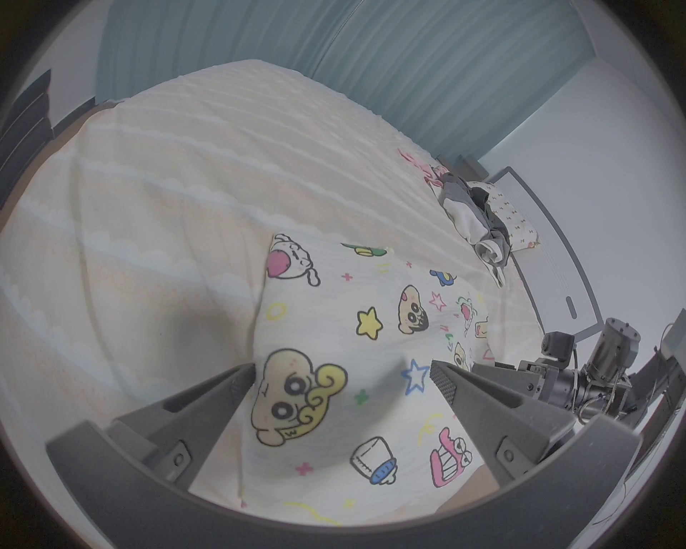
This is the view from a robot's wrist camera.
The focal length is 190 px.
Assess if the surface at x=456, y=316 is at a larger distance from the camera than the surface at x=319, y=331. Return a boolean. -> True
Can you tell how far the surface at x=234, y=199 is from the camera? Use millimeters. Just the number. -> 150
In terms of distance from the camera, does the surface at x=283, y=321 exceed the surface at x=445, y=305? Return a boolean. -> False
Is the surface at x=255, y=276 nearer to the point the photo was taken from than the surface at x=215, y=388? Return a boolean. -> False
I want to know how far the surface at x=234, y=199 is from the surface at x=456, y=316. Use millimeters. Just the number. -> 252
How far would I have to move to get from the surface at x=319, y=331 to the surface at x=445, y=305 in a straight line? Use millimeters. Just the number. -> 149
